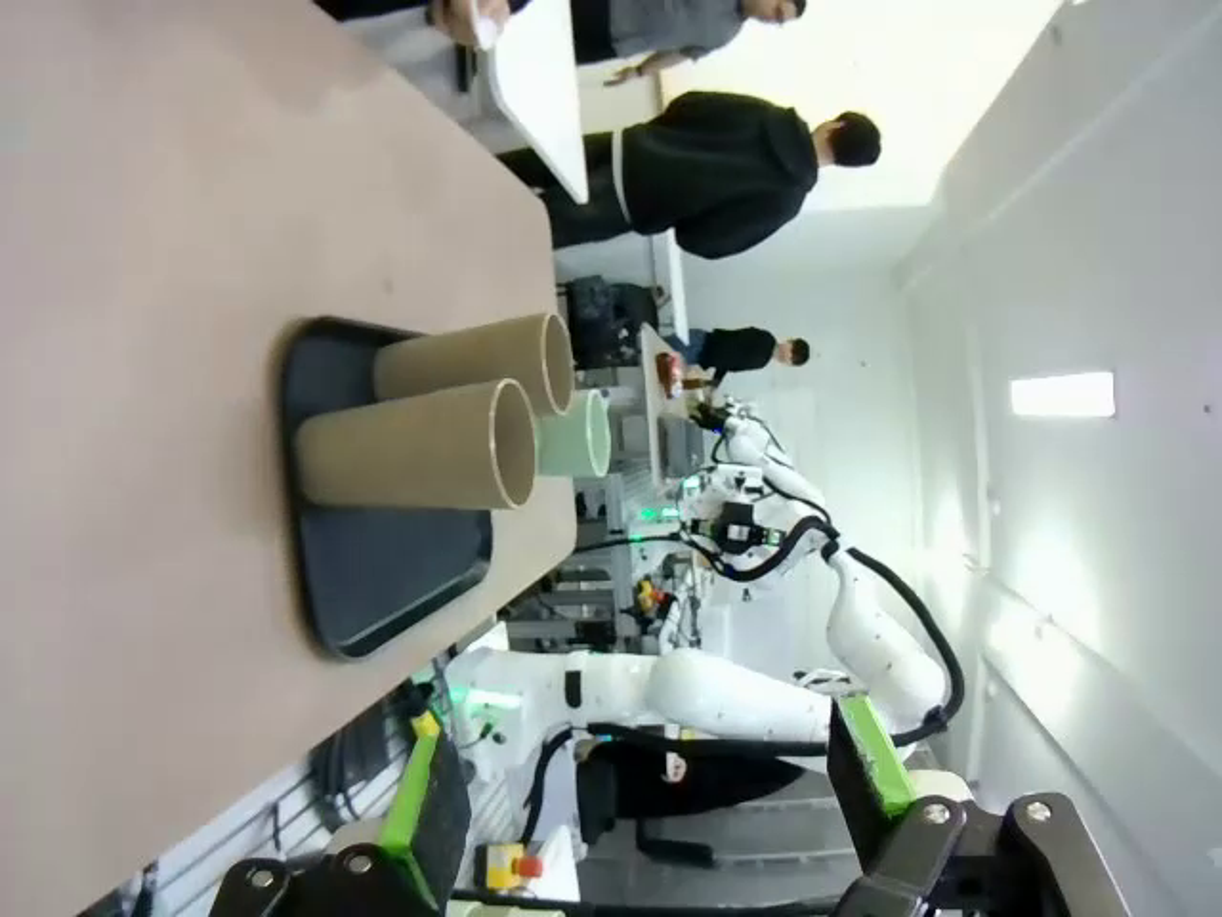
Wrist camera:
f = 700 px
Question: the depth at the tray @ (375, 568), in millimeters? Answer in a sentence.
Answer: In this image, the depth of the tray @ (375, 568) is roughly 554 mm.

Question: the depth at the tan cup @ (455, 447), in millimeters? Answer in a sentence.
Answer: In this image, the depth of the tan cup @ (455, 447) is roughly 420 mm.

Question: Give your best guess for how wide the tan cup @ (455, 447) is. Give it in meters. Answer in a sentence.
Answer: Edge to edge, the tan cup @ (455, 447) spans 0.071 m.

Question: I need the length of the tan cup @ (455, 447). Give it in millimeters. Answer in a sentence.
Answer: Measured end to end, the tan cup @ (455, 447) is approximately 167 mm.

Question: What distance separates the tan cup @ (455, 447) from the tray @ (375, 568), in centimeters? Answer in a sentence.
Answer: In the real scene, the tan cup @ (455, 447) and the tray @ (375, 568) are separated by 19.3 cm, point to point.

